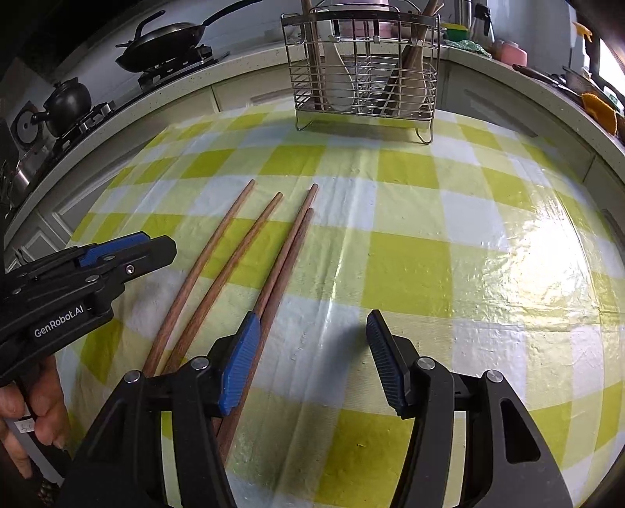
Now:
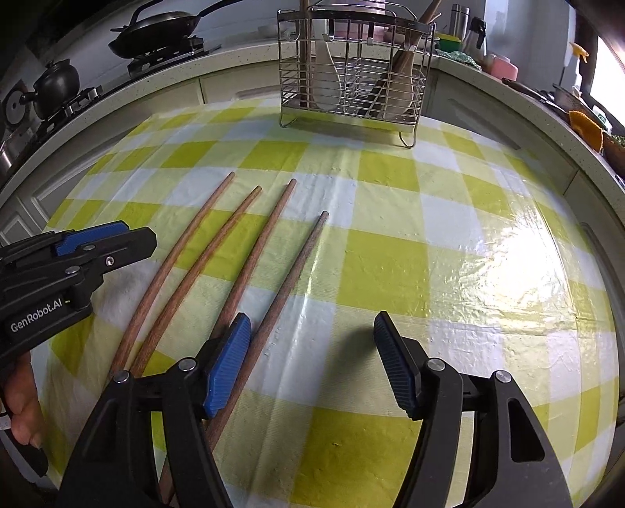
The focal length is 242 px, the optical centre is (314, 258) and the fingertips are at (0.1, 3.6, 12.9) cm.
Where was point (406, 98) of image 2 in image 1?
[420, 94]
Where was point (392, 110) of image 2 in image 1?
[407, 106]
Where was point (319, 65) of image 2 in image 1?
[329, 67]
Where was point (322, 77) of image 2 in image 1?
[333, 78]
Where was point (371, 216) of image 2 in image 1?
[392, 216]
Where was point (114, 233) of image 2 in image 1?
[134, 243]
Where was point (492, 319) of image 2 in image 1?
[515, 316]
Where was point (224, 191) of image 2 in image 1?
[245, 199]
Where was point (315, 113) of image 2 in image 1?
[330, 114]
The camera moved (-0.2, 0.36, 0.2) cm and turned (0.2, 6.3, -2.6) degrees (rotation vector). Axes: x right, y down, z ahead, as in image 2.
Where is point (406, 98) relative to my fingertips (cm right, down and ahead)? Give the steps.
Same point in image 1: (420, 94)
Lens distortion: too large to triangulate
Depth ≈ 20.6 cm
Right of the camera ≈ 10.1 cm
Down from the camera ≈ -17.3 cm
From the fingertips = (right, down, depth) − fingertips = (10.1, -17.3, 20.6) − (0.1, 3.6, 12.9) = (10.0, -20.9, 7.7) cm
Between the fingers? no
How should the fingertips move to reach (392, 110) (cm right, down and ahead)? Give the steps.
Same point in image 1: (407, 106)
Lens distortion: too large to triangulate
Depth ≈ 21.8 cm
Right of the camera ≈ 8.6 cm
Down from the camera ≈ -16.2 cm
From the fingertips = (right, down, depth) − fingertips = (8.6, -16.2, 21.8) − (0.1, 3.6, 12.9) = (8.5, -19.8, 8.9) cm
Between the fingers? no
